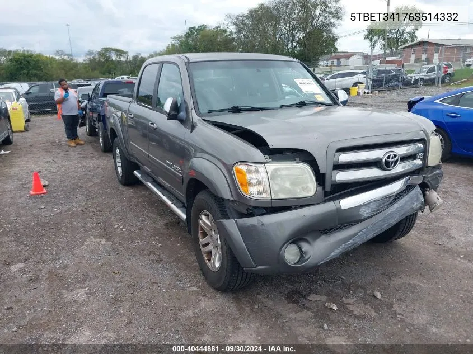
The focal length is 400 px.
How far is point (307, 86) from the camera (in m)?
4.414
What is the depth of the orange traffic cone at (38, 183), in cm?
641.8
